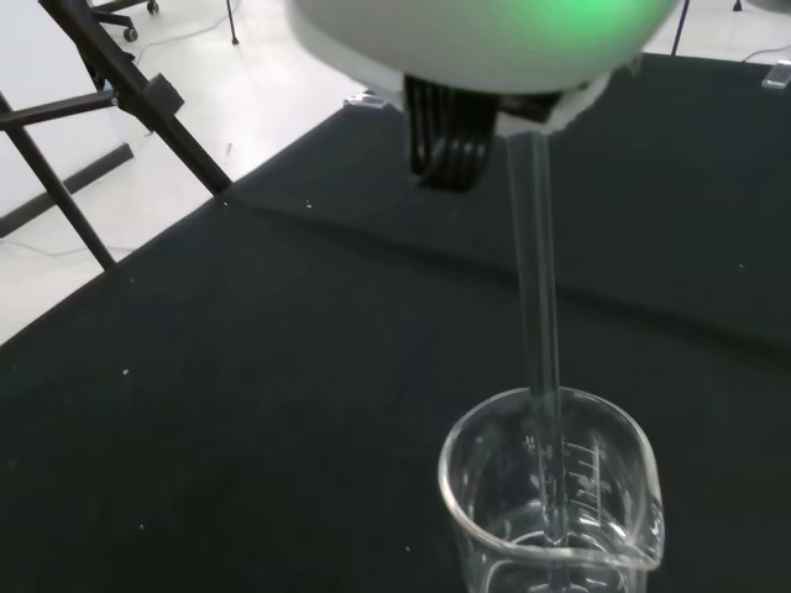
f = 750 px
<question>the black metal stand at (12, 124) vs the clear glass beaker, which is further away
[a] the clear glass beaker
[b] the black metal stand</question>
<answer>b</answer>
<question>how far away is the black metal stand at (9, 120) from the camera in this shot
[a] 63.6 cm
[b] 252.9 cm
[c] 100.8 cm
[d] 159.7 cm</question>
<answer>a</answer>
